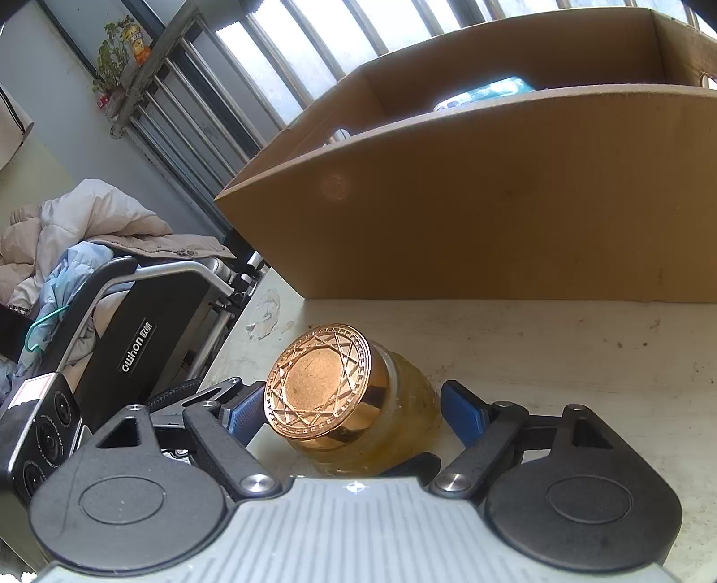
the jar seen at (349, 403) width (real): 6.9 centimetres.
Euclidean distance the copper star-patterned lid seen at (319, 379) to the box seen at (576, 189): 12.9 centimetres.
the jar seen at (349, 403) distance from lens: 11.1 centimetres.
